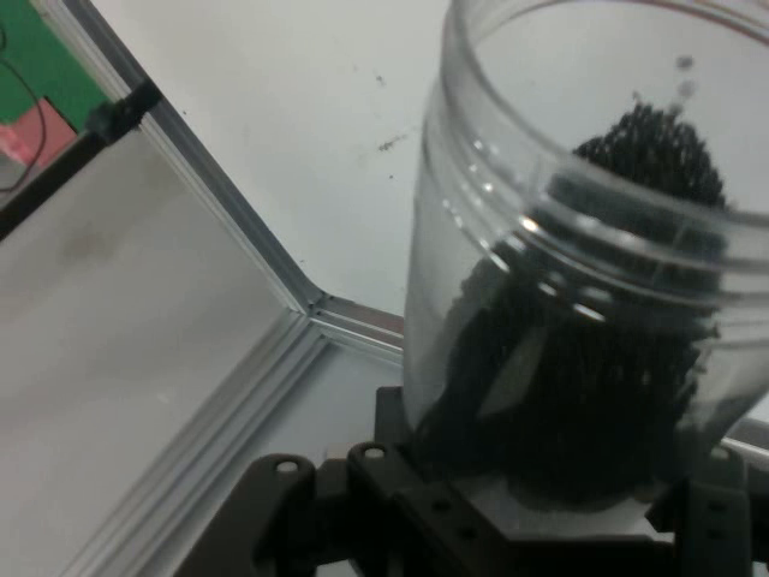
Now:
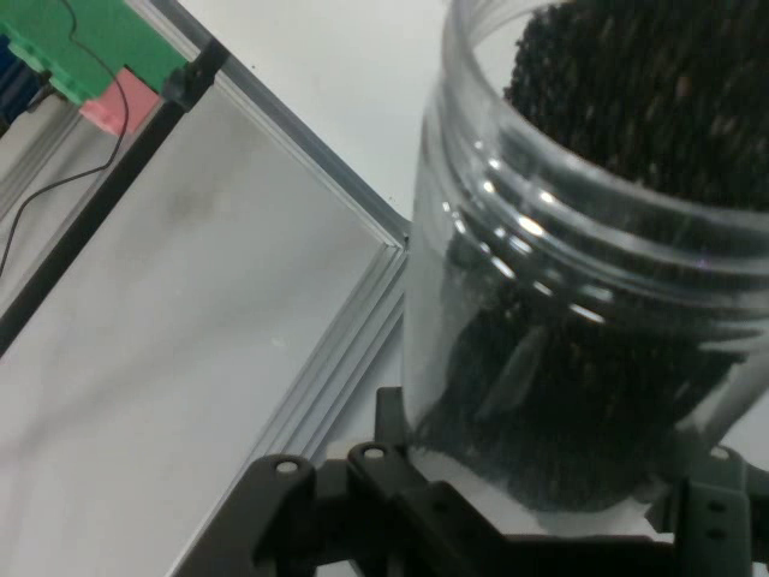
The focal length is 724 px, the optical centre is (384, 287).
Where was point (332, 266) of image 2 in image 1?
[232, 323]
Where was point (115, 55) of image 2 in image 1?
[37, 85]
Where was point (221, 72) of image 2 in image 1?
[149, 115]
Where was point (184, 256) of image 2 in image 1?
[75, 295]
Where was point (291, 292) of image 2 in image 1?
[185, 345]
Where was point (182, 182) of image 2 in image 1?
[86, 219]
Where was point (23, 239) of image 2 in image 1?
out of view
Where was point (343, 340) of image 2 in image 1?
[233, 399]
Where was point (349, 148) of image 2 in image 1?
[268, 205]
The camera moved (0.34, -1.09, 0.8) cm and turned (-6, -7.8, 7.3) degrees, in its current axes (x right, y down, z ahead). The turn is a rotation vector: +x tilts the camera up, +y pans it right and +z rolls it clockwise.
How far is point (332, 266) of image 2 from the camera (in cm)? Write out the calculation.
Same point in image 1: (232, 323)
Lens distortion: small
With the camera's turn undone = (232, 323) rotated by (6, 7.8, -7.3) degrees = (333, 260)
Disparity in y = 260 - 266 = -6 px, too small to triangulate
Depth by eye ≈ 135.0 cm
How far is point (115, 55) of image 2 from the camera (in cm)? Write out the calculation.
Same point in image 1: (37, 85)
Lens distortion: small
With the camera's turn undone = (37, 85) rotated by (6, 7.8, -7.3) degrees = (116, 54)
Disparity in x = 116 - 115 = 1 px, too small to triangulate
Depth by eye ≈ 237.7 cm
